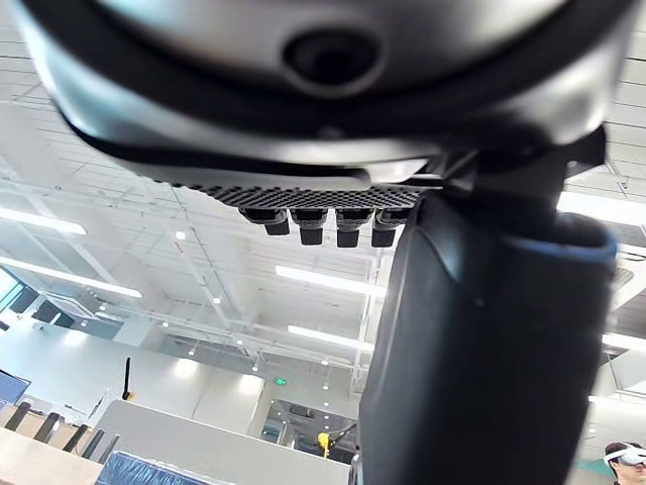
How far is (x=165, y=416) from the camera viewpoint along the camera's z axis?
1121 millimetres

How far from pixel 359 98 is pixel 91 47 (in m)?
0.037

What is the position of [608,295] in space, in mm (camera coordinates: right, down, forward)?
(36, 5, 40)

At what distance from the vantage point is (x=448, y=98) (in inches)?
1.72

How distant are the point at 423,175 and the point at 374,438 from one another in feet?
0.172

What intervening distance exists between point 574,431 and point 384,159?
0.163 feet

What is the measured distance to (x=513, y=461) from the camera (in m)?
0.045

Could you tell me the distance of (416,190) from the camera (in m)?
0.071

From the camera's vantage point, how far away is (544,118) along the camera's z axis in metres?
0.044

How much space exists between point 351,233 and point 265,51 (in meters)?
0.122

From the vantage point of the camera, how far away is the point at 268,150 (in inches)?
1.95

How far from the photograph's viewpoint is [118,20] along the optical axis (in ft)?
0.127

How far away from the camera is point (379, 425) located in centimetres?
5.9

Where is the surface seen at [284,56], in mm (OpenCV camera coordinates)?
(-7, -28, 41)

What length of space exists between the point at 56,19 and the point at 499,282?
7.0 cm

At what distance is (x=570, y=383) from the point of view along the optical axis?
0.140ft

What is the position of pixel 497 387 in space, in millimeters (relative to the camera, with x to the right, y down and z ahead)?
(23, 19, 44)

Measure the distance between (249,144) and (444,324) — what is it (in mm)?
42
